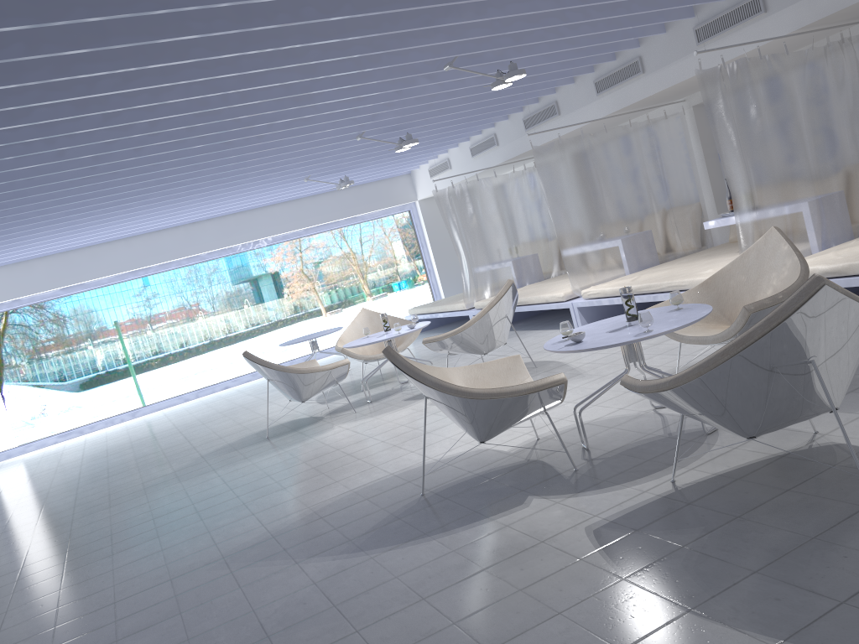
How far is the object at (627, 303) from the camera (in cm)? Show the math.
Edges: (625, 286), (634, 324)
True size: about 18.8 cm
Size in the image = sqrt((634 - 625)^2 + (324 - 286)^2) = 39 px
Focal length: about 740 px
Depth = focal length * true size / size in the image = 740 * 18.8 / 39 = 356.7 cm
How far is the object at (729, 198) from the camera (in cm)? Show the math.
Edges: (726, 179), (731, 213)
True size: about 30.2 cm
Size in the image = sqrt((731 - 726)^2 + (213 - 179)^2) = 34 px
Depth = focal length * true size / size in the image = 740 * 30.2 / 34 = 657.3 cm
